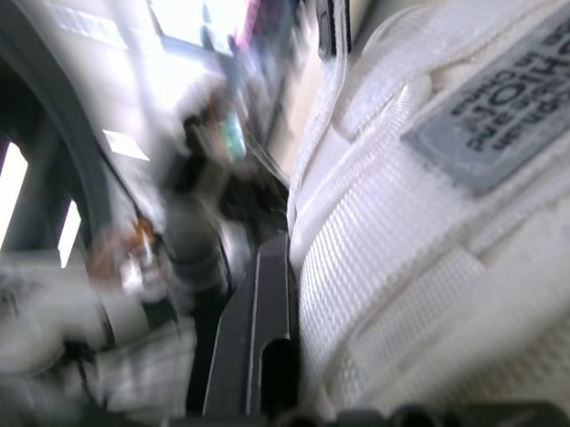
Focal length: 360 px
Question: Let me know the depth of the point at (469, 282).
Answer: 6.9 cm

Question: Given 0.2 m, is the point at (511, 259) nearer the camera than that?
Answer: Yep

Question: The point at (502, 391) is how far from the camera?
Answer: 6.1 cm

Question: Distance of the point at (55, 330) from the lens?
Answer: 30.0 cm

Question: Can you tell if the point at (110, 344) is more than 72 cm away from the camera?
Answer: Nope

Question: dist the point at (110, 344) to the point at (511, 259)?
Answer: 34.7 cm

